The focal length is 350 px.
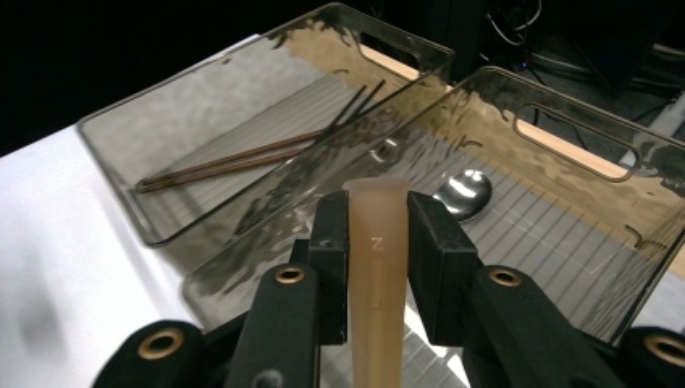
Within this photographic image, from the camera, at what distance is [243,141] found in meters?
0.35

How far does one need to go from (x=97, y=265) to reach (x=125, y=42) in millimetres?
523

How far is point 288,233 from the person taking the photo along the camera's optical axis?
213 mm

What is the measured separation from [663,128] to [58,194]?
159.8cm

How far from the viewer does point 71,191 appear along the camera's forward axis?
32.9 cm

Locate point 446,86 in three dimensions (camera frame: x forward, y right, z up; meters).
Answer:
(0.295, 0.088, 0.090)

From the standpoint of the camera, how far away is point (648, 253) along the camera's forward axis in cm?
22.4

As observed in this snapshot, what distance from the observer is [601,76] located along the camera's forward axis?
50.24 inches

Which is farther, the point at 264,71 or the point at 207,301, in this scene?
the point at 264,71

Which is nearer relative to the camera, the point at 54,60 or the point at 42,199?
the point at 42,199

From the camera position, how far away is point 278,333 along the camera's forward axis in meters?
0.05

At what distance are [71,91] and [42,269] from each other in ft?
1.54

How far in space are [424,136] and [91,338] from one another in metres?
0.27

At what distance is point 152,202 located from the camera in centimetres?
30.9

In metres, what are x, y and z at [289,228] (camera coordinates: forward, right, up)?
(0.212, -0.031, -0.021)

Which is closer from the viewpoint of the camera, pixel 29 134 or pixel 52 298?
pixel 52 298

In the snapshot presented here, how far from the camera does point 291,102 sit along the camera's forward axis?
0.38m

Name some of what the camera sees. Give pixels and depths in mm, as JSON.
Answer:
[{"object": "tan plastic handle", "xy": [375, 267], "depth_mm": 84}]
